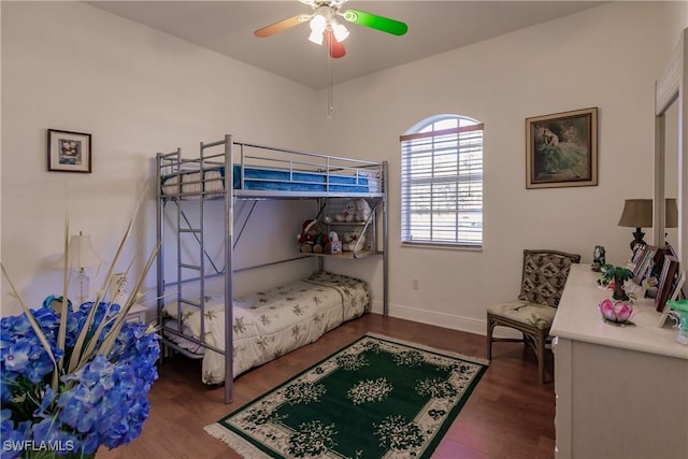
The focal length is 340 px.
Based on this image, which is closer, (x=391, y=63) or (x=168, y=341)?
(x=168, y=341)

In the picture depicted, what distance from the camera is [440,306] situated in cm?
359

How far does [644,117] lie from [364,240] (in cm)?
270

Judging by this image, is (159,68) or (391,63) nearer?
(159,68)

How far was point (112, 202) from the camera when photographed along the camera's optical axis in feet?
8.73

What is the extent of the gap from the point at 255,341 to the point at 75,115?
2.14 m

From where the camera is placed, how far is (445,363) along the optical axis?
273 cm

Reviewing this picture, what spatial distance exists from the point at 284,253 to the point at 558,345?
10.6 feet

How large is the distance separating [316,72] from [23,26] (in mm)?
2508

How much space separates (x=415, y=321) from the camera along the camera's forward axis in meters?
3.73

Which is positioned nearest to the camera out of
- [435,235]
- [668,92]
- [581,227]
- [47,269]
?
[668,92]

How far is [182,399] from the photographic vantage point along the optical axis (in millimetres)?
2275

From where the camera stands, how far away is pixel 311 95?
4402mm

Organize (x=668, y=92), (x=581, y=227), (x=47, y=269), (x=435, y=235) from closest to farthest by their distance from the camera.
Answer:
(x=668, y=92) < (x=47, y=269) < (x=581, y=227) < (x=435, y=235)

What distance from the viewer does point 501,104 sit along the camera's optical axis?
3148 millimetres

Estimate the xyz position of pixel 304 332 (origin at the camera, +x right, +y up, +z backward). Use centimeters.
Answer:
(-36, -95, -310)

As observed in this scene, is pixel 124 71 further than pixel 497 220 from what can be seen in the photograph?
No

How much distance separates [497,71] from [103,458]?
13.3 feet

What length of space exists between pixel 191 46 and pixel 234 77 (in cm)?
48

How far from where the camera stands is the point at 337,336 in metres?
3.34

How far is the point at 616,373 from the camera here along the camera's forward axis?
3.79ft

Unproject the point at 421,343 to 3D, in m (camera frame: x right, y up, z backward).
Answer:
(0.73, -1.07, -3.16)

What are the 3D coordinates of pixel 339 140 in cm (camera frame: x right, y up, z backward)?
(-6, 113, -427)
